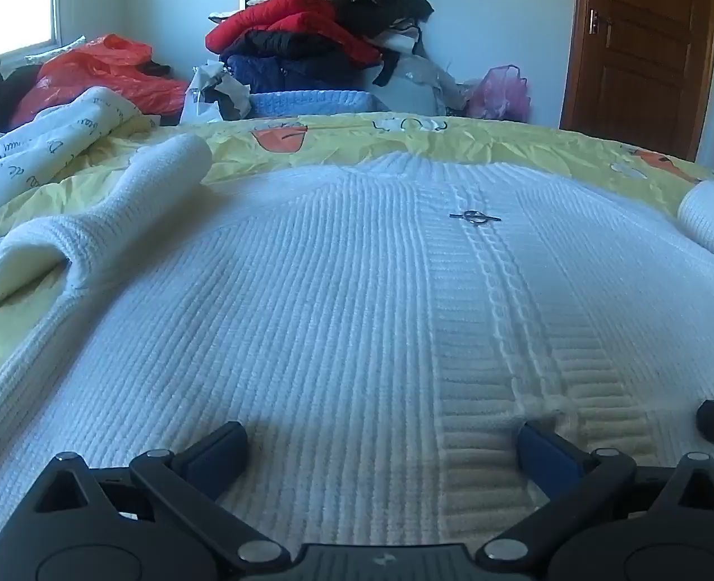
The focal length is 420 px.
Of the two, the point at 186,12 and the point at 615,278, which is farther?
the point at 186,12

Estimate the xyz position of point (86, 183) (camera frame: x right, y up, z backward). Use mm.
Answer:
(-278, 116, -358)

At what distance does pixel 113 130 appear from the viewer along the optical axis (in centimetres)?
53.7

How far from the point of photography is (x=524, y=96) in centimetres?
177.4

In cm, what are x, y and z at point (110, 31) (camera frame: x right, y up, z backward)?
(-159.7, 170.2, -197.8)

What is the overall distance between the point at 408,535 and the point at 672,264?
262 millimetres

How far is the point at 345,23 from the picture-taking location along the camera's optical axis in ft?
4.899

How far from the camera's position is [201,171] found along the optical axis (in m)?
0.302

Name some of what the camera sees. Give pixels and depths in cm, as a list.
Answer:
- yellow bedspread (334,139): 45.5 cm
- small metal clasp (474,218): 29.1 cm
- printed white cloth (42,150): 39.3 cm
- white ribbed knit cardigan (334,302): 20.6 cm

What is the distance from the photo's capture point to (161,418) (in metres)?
0.148

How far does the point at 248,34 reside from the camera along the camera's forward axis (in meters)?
1.412

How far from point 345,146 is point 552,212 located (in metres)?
0.229

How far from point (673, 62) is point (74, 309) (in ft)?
8.843

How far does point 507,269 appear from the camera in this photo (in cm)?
23.3

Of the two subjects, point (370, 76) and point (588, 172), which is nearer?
point (588, 172)

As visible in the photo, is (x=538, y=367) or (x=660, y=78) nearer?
(x=538, y=367)

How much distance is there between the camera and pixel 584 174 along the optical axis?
408 mm
